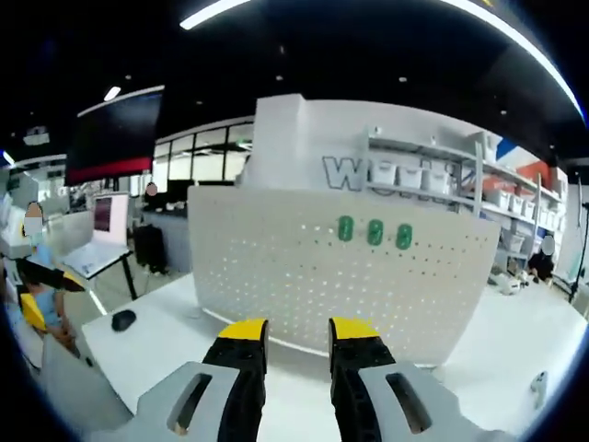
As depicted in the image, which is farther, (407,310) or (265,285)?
(265,285)

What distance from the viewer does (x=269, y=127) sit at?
2.632 meters

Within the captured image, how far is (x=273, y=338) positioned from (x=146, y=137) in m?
0.761

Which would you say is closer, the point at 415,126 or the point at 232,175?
the point at 415,126

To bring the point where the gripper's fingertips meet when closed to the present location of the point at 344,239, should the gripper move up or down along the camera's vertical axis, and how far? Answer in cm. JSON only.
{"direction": "up", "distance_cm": 3.6}

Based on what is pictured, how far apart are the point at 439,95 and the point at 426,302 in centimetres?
276.0

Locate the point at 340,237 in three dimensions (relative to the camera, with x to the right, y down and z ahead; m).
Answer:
(0.074, 0.015, 0.334)

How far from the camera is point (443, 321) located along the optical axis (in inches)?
11.39

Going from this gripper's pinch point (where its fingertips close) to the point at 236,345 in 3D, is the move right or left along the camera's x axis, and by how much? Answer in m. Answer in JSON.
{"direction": "left", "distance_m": 0.039}

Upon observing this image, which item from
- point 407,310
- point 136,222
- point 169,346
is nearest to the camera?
point 407,310

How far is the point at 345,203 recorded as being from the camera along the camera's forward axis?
1.057ft

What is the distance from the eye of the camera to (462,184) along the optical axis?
199.1 centimetres

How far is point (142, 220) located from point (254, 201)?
3068 millimetres

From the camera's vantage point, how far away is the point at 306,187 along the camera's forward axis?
9.408 ft

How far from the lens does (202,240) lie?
1.488ft

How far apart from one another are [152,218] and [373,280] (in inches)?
115.36

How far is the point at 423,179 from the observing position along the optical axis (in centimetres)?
180.8

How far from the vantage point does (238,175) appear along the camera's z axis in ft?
9.004

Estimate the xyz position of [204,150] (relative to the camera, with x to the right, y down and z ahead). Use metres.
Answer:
(-2.137, -1.783, 3.849)

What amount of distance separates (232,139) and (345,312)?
13.424 feet

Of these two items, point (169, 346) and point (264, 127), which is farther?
point (264, 127)

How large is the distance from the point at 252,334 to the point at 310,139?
2.970m

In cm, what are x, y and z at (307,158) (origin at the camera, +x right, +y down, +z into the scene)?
(14.2, -103.6, 277.8)

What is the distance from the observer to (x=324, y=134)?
8.624 ft

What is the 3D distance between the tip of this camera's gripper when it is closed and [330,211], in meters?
0.227

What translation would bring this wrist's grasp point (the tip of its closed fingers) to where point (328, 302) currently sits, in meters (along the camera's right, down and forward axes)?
(0.048, 0.092, 0.239)

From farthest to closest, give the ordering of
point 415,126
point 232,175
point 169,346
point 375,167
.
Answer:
point 232,175 → point 415,126 → point 375,167 → point 169,346
